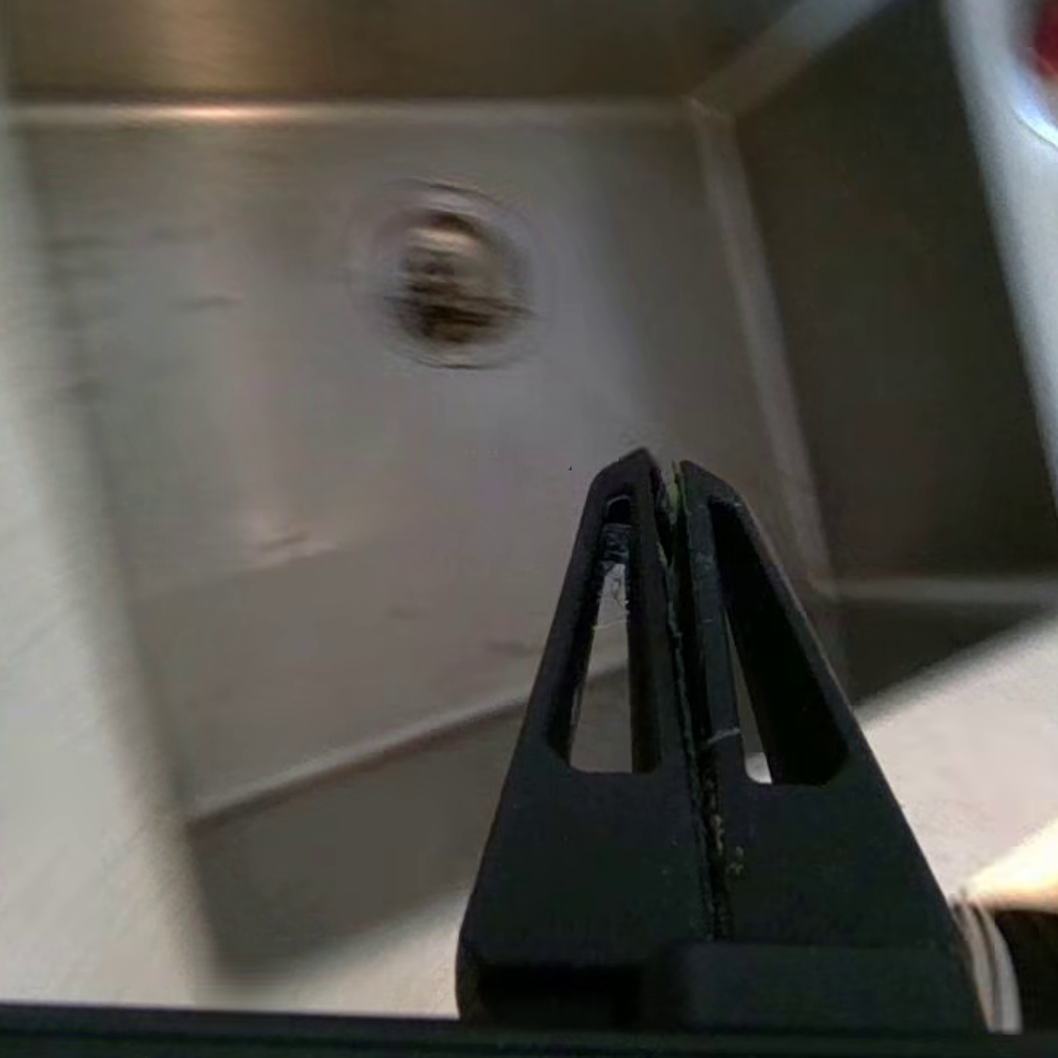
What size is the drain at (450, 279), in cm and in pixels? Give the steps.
True span ≈ 11.2 cm
Opposite edges: (450, 187), (450, 366)
Span in pixels = 366 - 187 = 179 px
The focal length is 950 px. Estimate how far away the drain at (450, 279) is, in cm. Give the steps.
Distance = focal length * true span / span in pixels = 950 * 11.2 / 179 = 59.4 cm
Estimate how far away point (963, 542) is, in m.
0.610
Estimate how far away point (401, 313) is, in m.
0.545
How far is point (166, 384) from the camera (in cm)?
47.9
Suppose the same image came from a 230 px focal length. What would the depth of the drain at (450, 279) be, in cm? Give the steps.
Distance = focal length * true span / span in pixels = 230 * 11.2 / 179 = 14.4 cm
